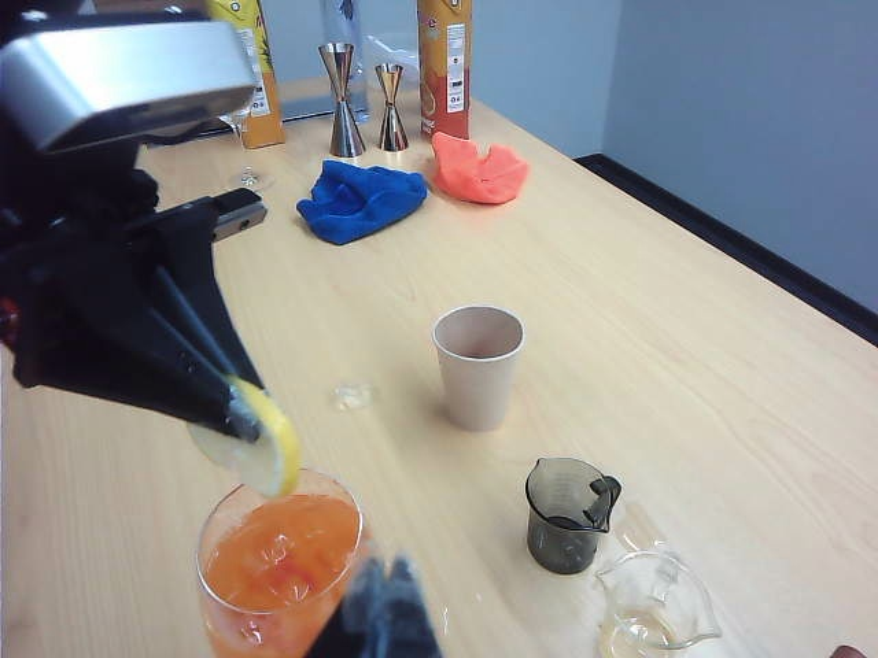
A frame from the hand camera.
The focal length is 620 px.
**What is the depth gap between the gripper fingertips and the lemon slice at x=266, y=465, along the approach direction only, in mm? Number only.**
105

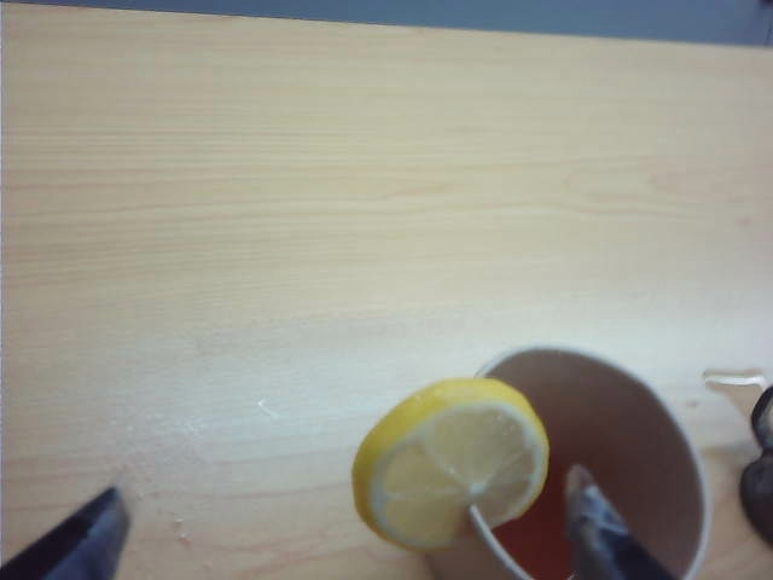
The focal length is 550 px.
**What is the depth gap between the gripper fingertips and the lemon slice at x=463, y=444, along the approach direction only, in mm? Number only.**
35

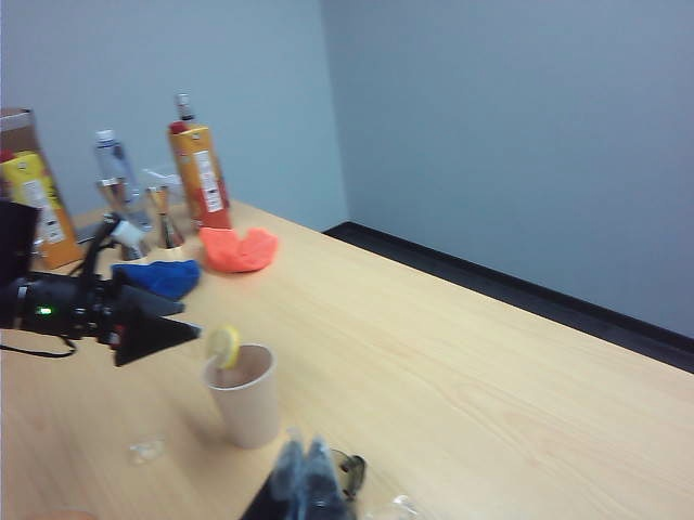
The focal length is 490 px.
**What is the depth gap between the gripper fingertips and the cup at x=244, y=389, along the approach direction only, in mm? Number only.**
285

